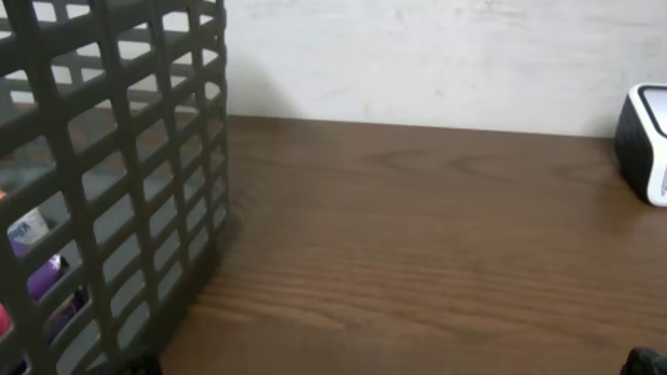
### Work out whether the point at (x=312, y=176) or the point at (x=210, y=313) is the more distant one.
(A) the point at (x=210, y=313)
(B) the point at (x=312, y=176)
B

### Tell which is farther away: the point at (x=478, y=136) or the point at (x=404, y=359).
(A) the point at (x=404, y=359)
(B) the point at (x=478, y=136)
B

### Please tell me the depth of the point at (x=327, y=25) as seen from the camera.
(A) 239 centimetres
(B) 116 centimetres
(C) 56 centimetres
C

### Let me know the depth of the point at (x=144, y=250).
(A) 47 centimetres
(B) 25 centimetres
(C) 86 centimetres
B

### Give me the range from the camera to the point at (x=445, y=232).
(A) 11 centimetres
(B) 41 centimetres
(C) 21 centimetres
B

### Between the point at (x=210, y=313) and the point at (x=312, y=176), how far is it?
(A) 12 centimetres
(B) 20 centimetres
B

